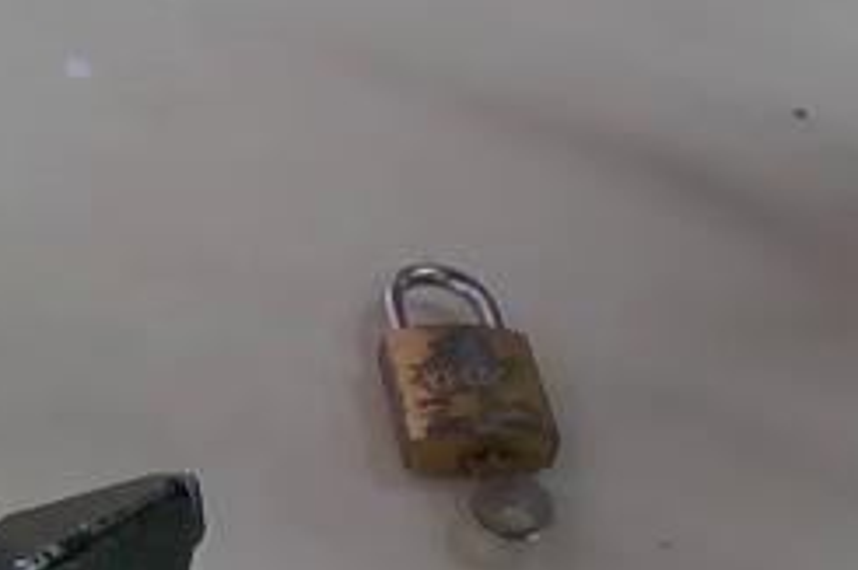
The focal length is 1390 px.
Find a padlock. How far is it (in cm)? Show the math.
Position in the image: (464, 393)
Endpoints: (388, 390), (530, 354)
Span in the image = sqrt((530 - 388)**2 + (390 - 354)**2) = 146 px
Real span ~ 2.2 cm
Distance = focal length * real span / span in the image = 1390 * 2.2 / 146 = 20.9 cm
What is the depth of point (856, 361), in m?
0.24
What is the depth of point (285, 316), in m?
0.21
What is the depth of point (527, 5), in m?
0.30
